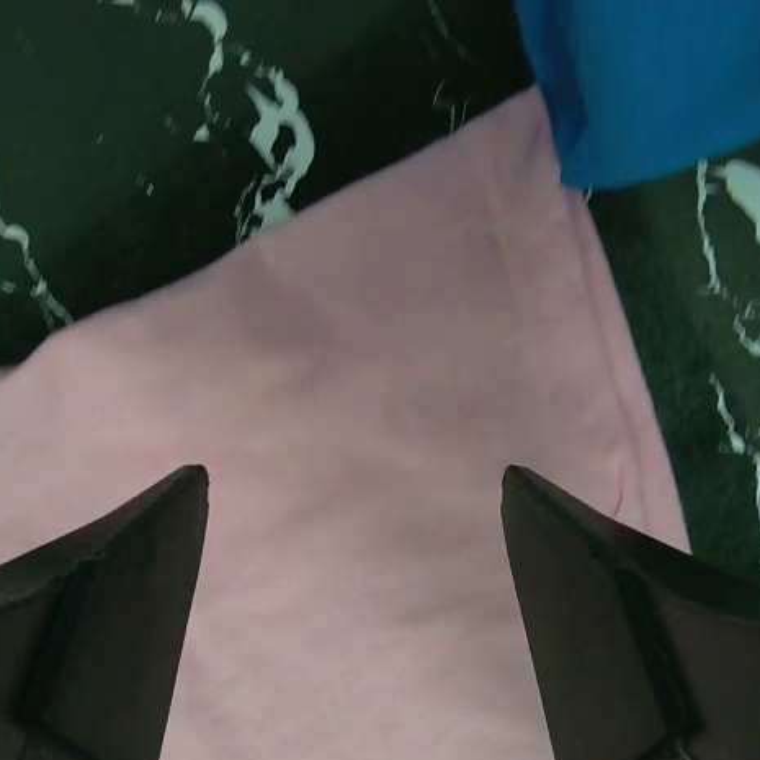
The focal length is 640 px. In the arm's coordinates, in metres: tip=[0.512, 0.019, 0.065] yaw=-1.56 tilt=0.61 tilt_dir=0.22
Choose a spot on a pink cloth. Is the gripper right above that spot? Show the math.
Pink cloth: at (424, 335)
Where the gripper would land: (376, 421)
Error right in the image ≈ 0.014 m
Error up in the image ≈ 0.027 m
Image right, in the arm's axes = (cos(yaw), sin(yaw)) = (cos(-1.56), sin(-1.56)) = (0.011, -1.000)
Image up, in the arm's axes = (-sin(yaw), cos(yaw)) = (1.000, 0.011)
Move = error right * image right + error up * image up = 0.014 * (0.011, -1.000) + 0.027 * (1.000, 0.011) = (0.027, -0.014) m
Target = tip + move = (0.512, 0.019) + (0.027, -0.014) = (0.539, 0.005) m
Length of the move = sqrt(0.027^2 + (-0.014)^2) = 0.030 m
Lined up (within 0.02 m)? 0.030 >= 0.02, so no
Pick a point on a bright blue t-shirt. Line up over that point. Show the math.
Bright blue t-shirt: at (656, 85)
Where the gripper would land: (376, 421)
Error right in the image ≈ 0.063 m
Error up in the image ≈ 0.086 m
Image right, in the arm's axes = (cos(yaw), sin(yaw)) = (cos(-1.56), sin(-1.56)) = (0.011, -1.000)
Image up, in the arm's axes = (-sin(yaw), cos(yaw)) = (1.000, 0.011)
Move = error right * image right + error up * image up = 0.063 * (0.011, -1.000) + 0.086 * (1.000, 0.011) = (0.087, -0.062) m
Target = tip + move = (0.512, 0.019) + (0.087, -0.062) = (0.599, -0.043) m
Length of the move = sqrt(0.087^2 + (-0.062)^2) = 0.107 m
Lined up already (within 0.02 m)? 0.107 >= 0.02, so no
